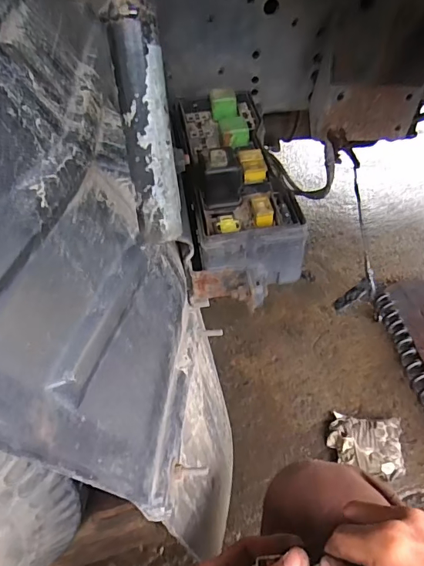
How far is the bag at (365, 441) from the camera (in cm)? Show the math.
Opposite edges: (326, 444), (401, 444)
Real span ≈ 13.9 cm
Span in the image = 401 - 326 = 75 px
Focal length ≈ 440 px
Depth = focal length · real span / span in the image = 440 · 13.9 / 75 = 81.5 cm
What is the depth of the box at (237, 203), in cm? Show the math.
Opposite edges: (237, 92), (267, 285)
Real span ≈ 19.0 cm
Span in the image = √((267 - 237)² + (285 - 92)²) = 195 px
Depth = focal length · real span / span in the image = 440 · 19.0 / 195 = 42.9 cm
